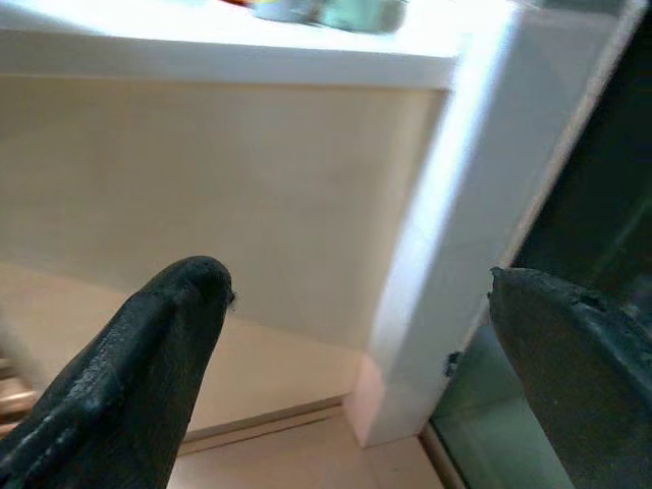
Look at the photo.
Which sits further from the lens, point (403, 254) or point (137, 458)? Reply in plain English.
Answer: point (403, 254)
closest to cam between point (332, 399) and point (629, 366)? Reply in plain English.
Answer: Pretty sure it's point (629, 366).
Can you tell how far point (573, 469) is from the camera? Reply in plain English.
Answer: 2.9 inches from the camera.
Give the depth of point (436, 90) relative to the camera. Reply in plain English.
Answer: Depth: 18.2 inches.
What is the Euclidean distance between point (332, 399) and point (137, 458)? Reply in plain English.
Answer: I get 35.8 inches.
